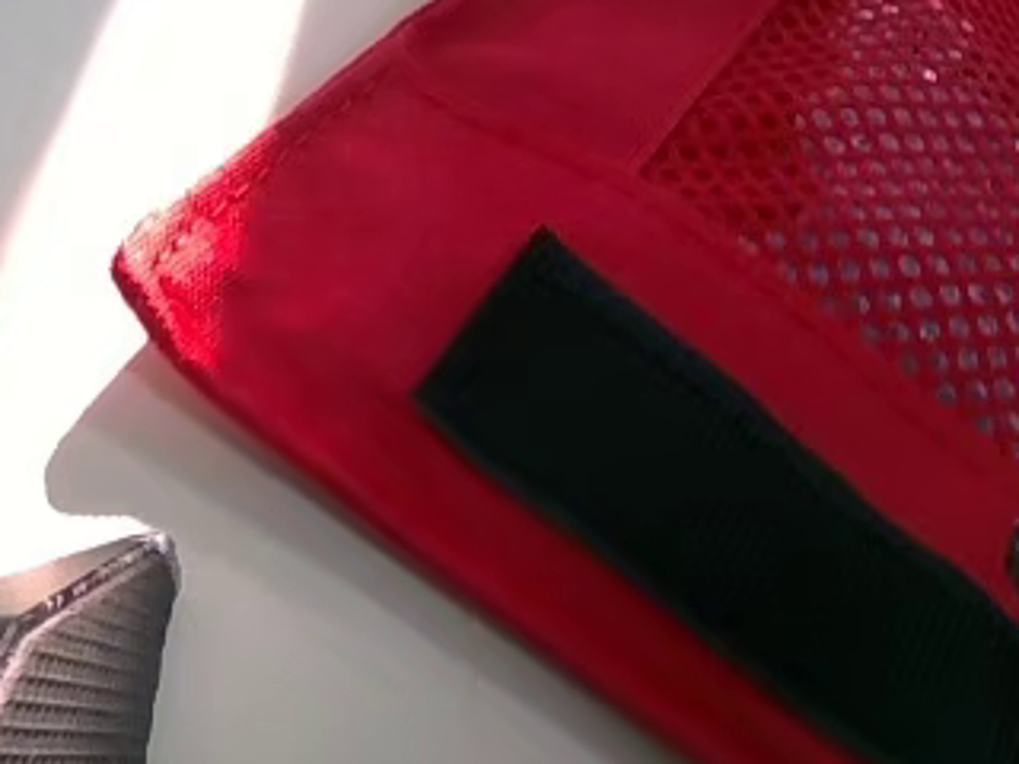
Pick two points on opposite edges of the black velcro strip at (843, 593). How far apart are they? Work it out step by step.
Physical size ≈ 2.0 cm
Edges: (768, 687), (896, 529)
Size in the image = √((896 - 768)² + (687 - 529)²) = 203 px
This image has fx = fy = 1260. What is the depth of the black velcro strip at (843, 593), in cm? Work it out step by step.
Distance = focal length · physical size / size in the image = 1260 · 2.0 / 203 = 12.4 cm
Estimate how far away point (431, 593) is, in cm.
11.1
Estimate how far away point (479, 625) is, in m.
0.111
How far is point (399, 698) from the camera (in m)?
0.106
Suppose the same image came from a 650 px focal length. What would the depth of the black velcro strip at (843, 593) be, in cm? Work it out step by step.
Distance = focal length · physical size / size in the image = 650 · 2.0 / 203 = 6.4 cm
